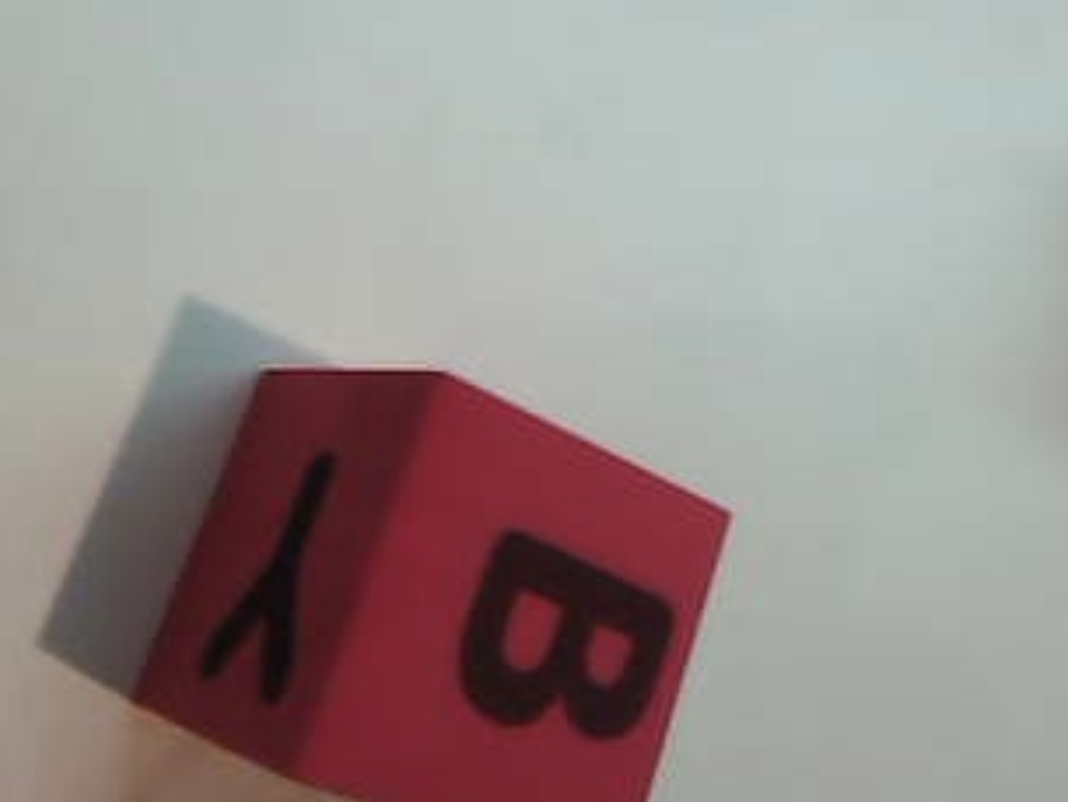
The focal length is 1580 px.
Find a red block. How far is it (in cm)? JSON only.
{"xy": [435, 614], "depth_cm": 18.8}
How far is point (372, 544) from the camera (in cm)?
18.5
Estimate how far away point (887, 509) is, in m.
0.305
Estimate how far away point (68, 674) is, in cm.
21.2
